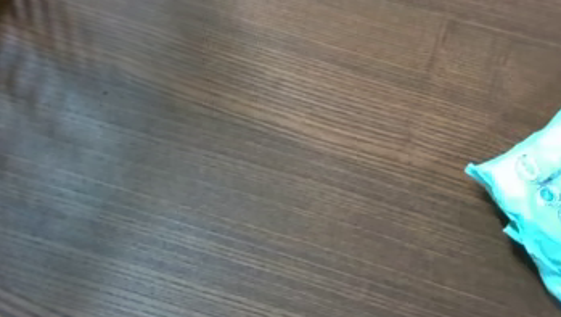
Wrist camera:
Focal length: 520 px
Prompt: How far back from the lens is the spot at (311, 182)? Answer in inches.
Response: ~10.7 inches

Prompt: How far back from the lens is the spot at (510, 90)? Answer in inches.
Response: ~11.3 inches

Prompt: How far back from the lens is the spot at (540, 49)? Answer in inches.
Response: ~11.6 inches

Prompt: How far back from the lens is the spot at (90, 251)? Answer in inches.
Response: ~10.3 inches

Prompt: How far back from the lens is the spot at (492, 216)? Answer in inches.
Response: ~10.3 inches

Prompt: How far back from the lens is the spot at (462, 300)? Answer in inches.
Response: ~9.7 inches

